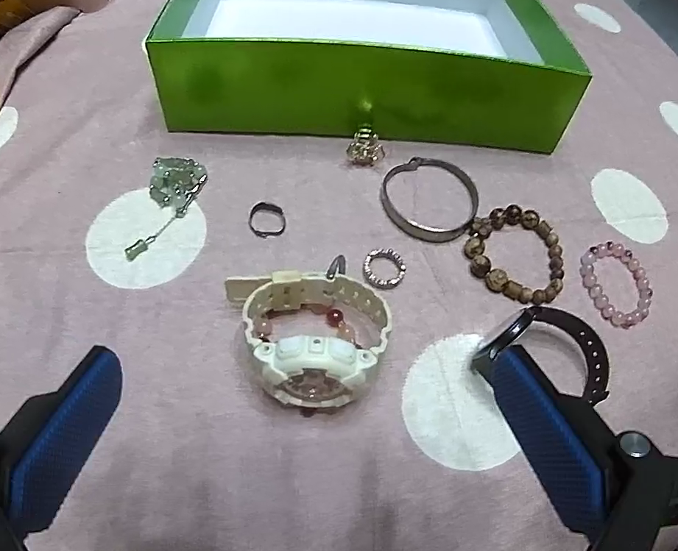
- distant one of the point at (20, 84), the point at (366, 291): The point at (20, 84).
- line length the point at (614, 443) to the point at (598, 193): 26.7 centimeters.
- camera range gap the point at (394, 484) over the point at (614, 443): 11.5 centimeters.
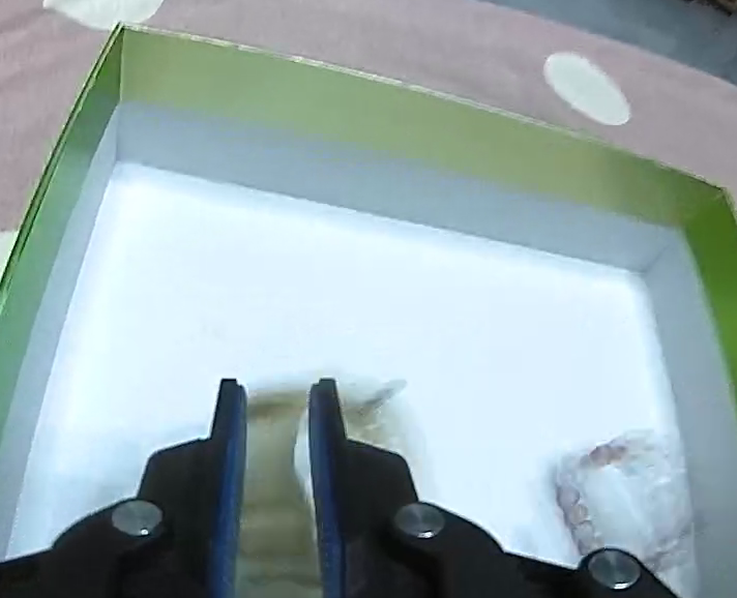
- distant one of the point at (530, 29), the point at (274, 379): The point at (530, 29).
- line length the point at (286, 94) to the point at (530, 29): 28.7 centimeters.
- camera range gap the point at (75, 305) over the point at (46, 490): 3.5 centimeters.
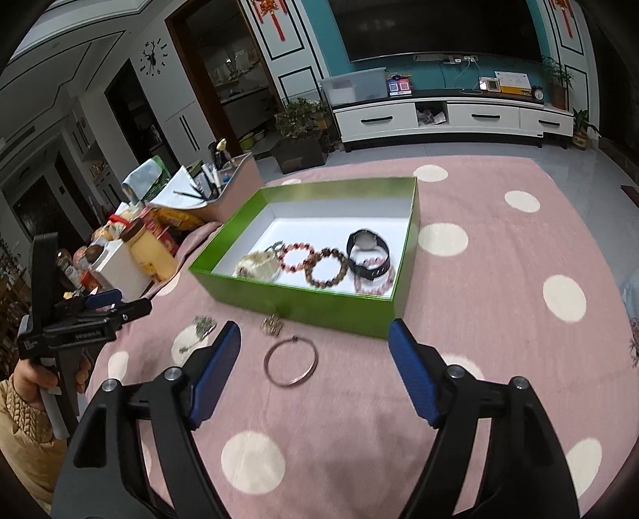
- distant one of the point at (198, 136), the point at (379, 82): The point at (198, 136).
- line length the point at (192, 309) to the point at (379, 82): 178.2 centimeters.
- camera range gap the point at (216, 155) over the point at (399, 397): 36.4 centimeters.
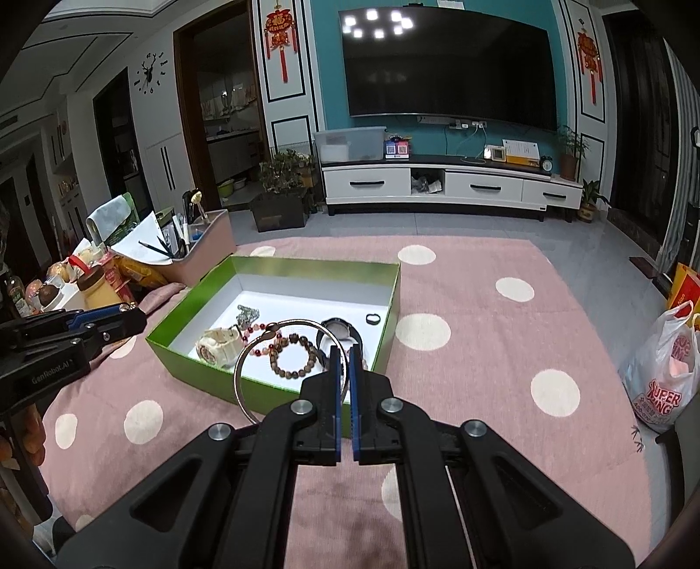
- distant one of the point at (427, 184), the point at (407, 352): The point at (427, 184).
- line length the point at (168, 296) to the point at (407, 352): 45.6 centimeters.
- camera range gap the point at (188, 97) over the point at (168, 296): 136.9 centimeters.
